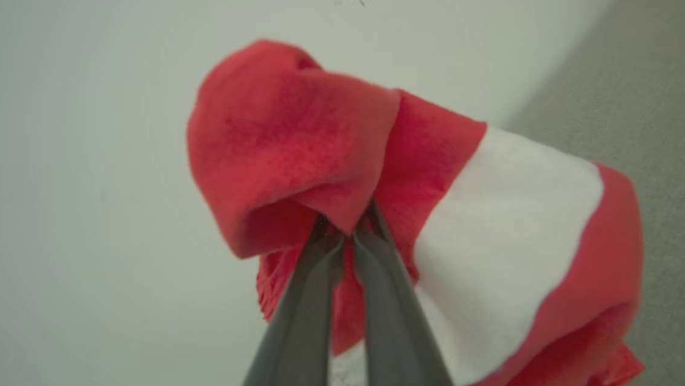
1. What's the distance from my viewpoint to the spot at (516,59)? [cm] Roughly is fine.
38 centimeters
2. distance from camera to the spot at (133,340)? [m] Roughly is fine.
0.32 meters
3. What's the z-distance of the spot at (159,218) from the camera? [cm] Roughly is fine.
28 centimeters
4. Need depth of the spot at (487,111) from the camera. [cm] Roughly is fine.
39 centimeters
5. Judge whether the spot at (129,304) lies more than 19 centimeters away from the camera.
yes
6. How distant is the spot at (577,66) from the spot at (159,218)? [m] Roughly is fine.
0.48 meters
